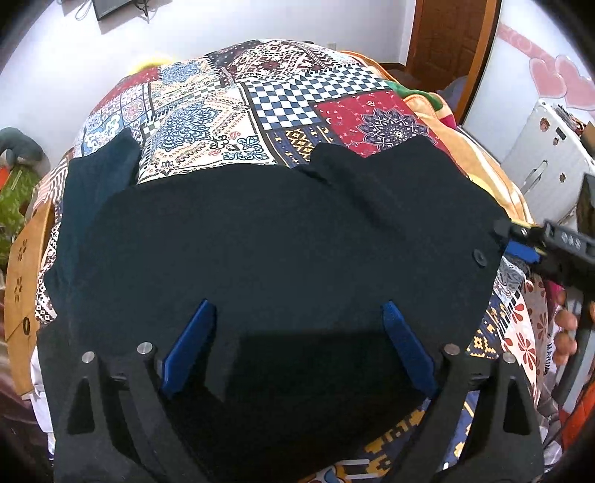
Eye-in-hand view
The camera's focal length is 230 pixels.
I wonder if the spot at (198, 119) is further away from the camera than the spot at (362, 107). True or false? false
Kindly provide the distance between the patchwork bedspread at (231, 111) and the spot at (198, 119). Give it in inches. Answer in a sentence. The distance is about 1.8 in.
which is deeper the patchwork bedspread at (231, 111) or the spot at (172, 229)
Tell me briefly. the patchwork bedspread at (231, 111)
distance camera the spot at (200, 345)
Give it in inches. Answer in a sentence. The depth is 3.3 in.
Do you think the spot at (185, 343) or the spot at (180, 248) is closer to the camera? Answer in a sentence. That's the spot at (185, 343).
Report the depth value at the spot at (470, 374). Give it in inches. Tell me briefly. About 2.0 in from the camera.
